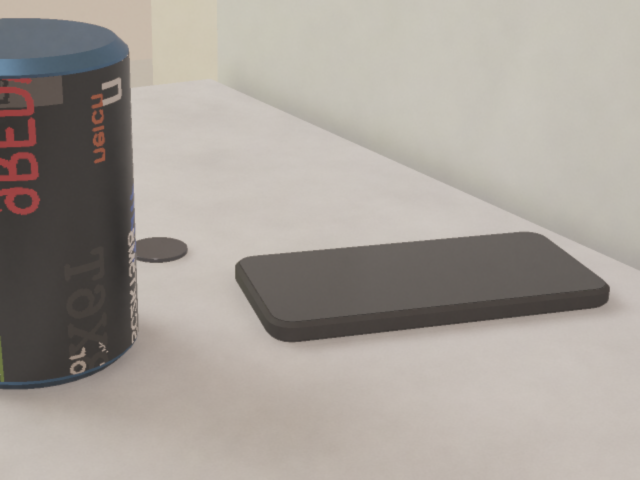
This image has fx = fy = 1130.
Along the viewing direction, how far away is the coin at (160, 249)? (Unit: cm) Leave out the unit.
48.3
depth from camera for the phone at (414, 285)
(Unit: cm) Leave out the unit.
43.9
Is the surface at (621, 103) more in the foreground than the surface at (327, 4)? True or false?
True.
i need the depth for the surface at (515, 315)
(Unit: cm) Leave out the unit.
43.2
Find which of the surface at (249, 231) and the surface at (492, 458) lies farther from the camera.
surface at (249, 231)
how far away is the surface at (92, 157) from the camera in this shot
(Unit: cm) Leave out the unit.
35.1
What's the depth to the surface at (6, 253)? (Unit: cm) Leave out the unit.
34.9
